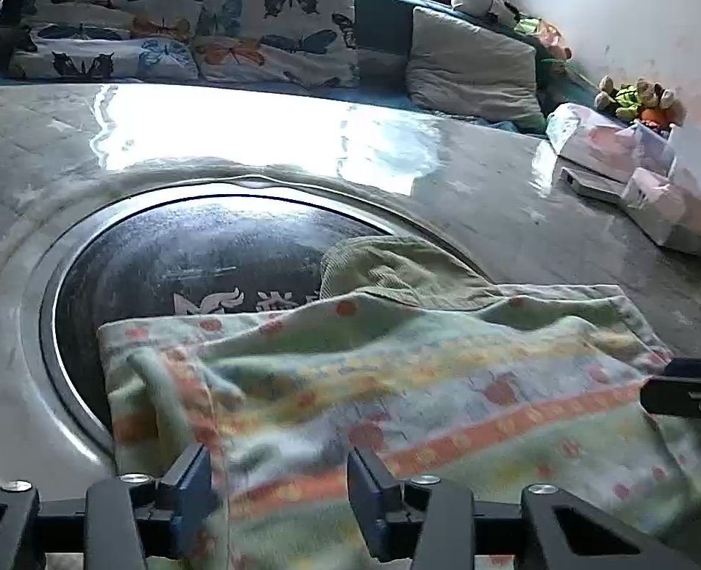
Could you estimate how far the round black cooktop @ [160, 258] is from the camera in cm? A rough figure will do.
The round black cooktop @ [160, 258] sits 28 centimeters from the camera.
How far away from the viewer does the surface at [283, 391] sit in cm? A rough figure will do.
From the look of it, the surface at [283, 391] is 20 centimeters from the camera.
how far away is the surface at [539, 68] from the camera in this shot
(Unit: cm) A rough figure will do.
The z-distance from the camera to the surface at [539, 68] is 228 centimeters.
